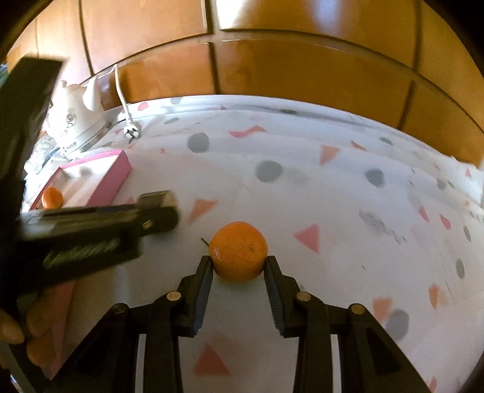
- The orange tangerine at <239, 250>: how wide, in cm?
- about 3.6 cm
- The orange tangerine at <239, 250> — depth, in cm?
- about 10.8 cm
